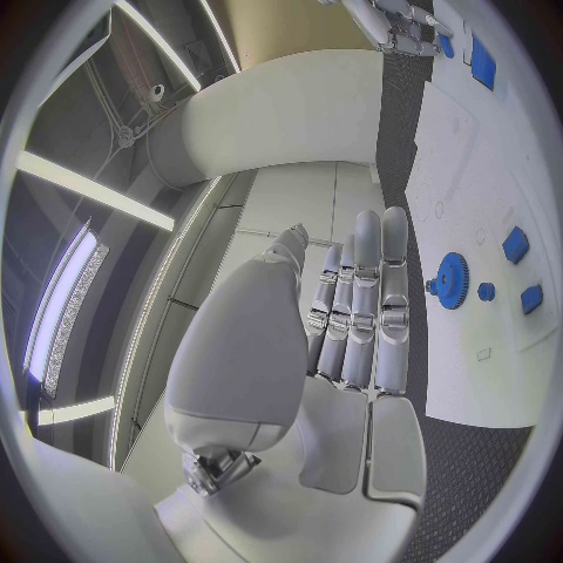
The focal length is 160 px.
Point 244,237 has a depth from the camera of 1.36 m.
In the real scene, point 358,198 and point 336,210 are separated by 0.24 m, point to point.
Measured from the camera, the farther of point 372,143 and point 358,198 is point 358,198.
The estimated depth of point 177,155 from the camera is 1.26 m.
Measured from the camera, point 146,312 is 1.22 m away.
In camera coordinates, point 312,173 has a depth of 1.42 m.
